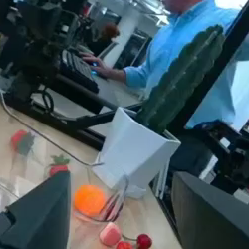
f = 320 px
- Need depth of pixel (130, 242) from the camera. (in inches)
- I'd say 15.7 in.
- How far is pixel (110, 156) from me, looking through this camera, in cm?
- 55.2 cm, roughly.
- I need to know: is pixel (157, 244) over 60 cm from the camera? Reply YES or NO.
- NO
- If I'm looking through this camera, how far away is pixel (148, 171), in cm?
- 54.6 cm or so.
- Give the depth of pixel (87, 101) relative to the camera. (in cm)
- Somewhere near 88.5 cm.
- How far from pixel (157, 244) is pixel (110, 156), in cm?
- roughly 17.6 cm
